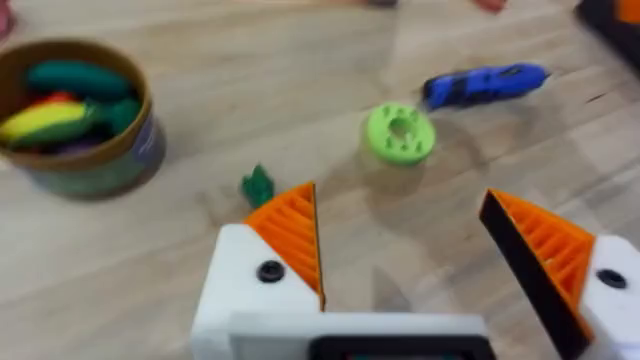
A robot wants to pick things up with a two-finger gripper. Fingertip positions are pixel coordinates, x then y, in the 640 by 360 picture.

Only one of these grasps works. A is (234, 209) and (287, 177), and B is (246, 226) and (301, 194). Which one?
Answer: A

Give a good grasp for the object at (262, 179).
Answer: [[232, 187], [283, 191]]

